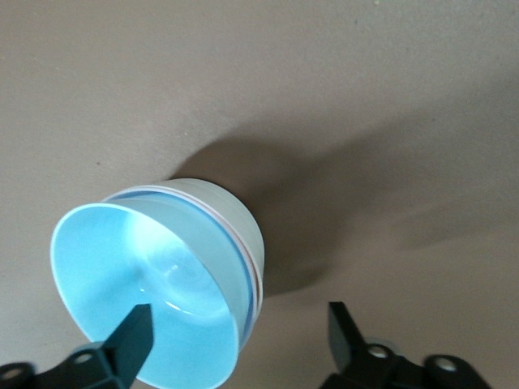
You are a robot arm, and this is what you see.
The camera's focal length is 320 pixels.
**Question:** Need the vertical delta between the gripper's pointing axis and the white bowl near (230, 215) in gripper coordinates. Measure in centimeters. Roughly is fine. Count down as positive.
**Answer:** -5

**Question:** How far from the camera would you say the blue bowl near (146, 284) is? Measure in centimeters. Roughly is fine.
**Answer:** 22

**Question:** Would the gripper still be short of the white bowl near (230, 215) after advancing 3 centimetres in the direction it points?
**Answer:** nope

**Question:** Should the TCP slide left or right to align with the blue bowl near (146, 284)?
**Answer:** left

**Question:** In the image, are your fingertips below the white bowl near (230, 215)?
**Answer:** yep

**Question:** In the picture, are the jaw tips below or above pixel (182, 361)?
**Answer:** above

